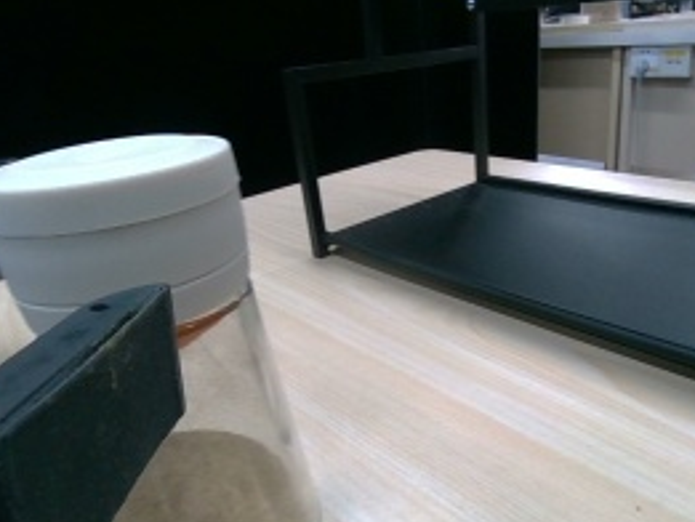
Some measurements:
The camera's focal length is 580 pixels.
Which one is less deep in the scene, the spot at 512,49 or the spot at 605,17?
The spot at 512,49.
Is it the case that the spot at 83,403 is closer to the camera than the spot at 81,73? Reply YES or NO.
YES
How far back from the lens is the spot at 240,62 in m?
The depth is 1.37 m.
How far would I have to move to get from the spot at 605,17 to the spot at 512,49 in a straight line in m?
They're about 0.56 m apart.
Am I right that the spot at 110,486 is closer to the camera than the spot at 129,123, or not? Reply YES or NO.
YES
